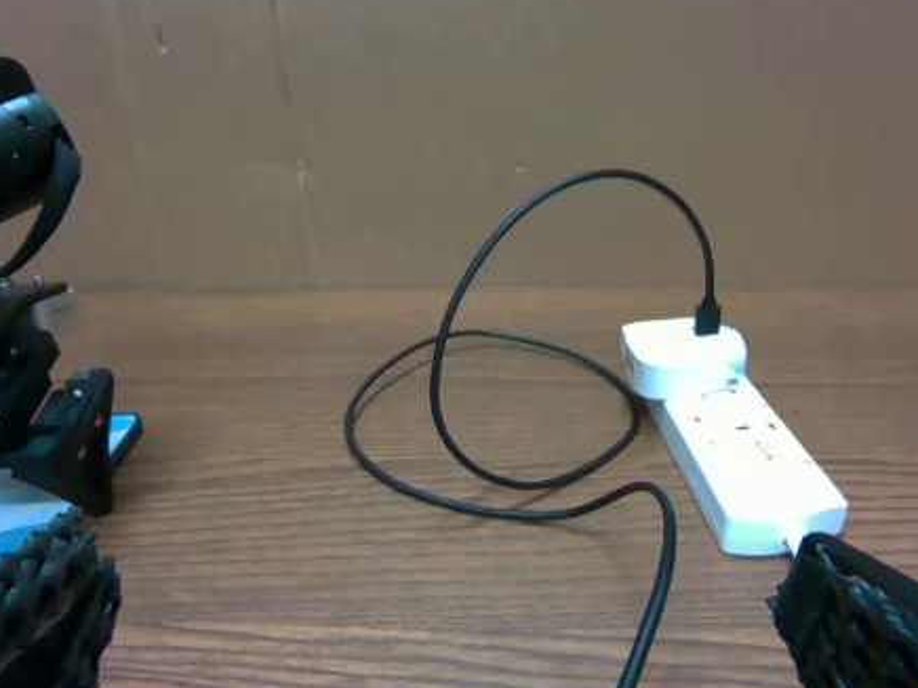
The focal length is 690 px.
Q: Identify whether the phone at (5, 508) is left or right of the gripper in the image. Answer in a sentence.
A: In this image, the phone at (5, 508) sits on the gripper's left.
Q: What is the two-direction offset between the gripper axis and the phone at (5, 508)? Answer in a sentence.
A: To line the gripper up with the phone at (5, 508) in its own frame, it should move 9.8 inches left and 7.0 inches down.
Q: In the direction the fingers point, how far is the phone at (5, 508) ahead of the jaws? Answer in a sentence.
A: The forward offset of the phone at (5, 508) from the gripper's fingertips along the tool axis is 8.6 inches.
